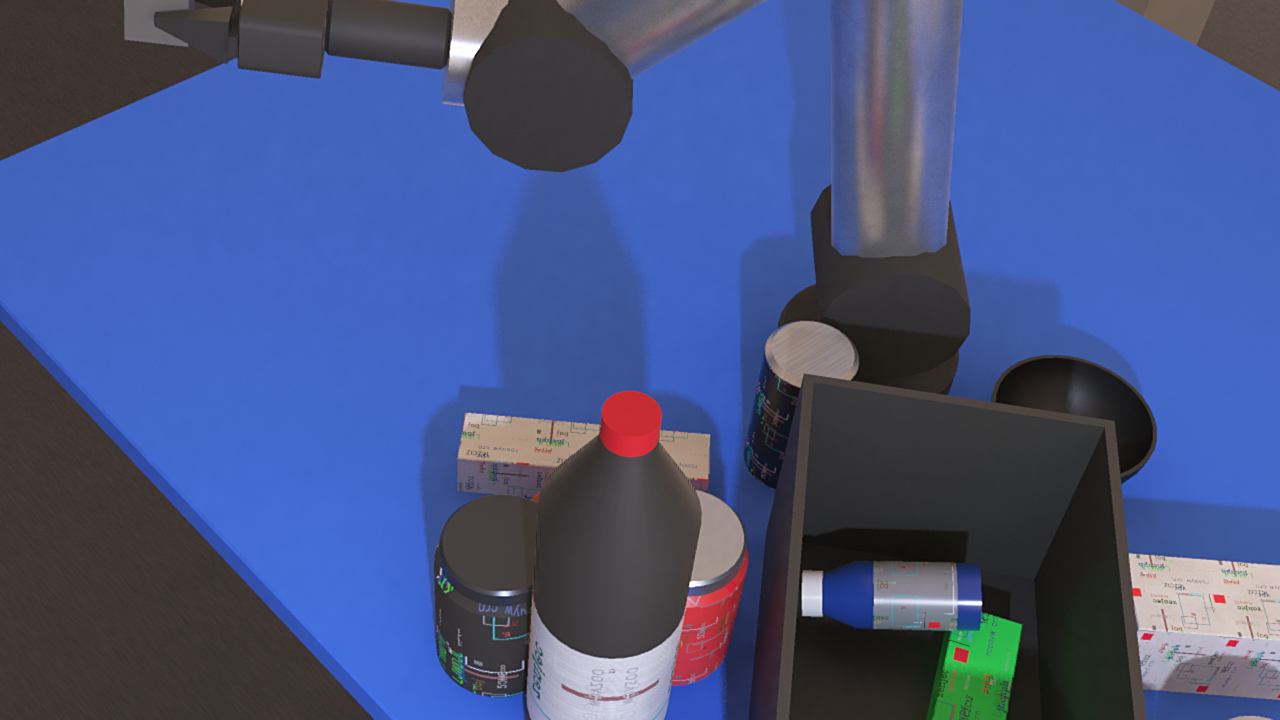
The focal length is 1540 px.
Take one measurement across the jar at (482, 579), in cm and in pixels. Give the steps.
Real size ~ 13.3 cm
Edges: (476, 693), (488, 495)
Apparent size = sqrt((488 - 476)**2 + (693 - 495)**2) = 198 px
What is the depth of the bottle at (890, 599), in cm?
100.3
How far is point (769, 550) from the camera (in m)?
1.05
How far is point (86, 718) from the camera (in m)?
1.93
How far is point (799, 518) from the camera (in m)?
0.91
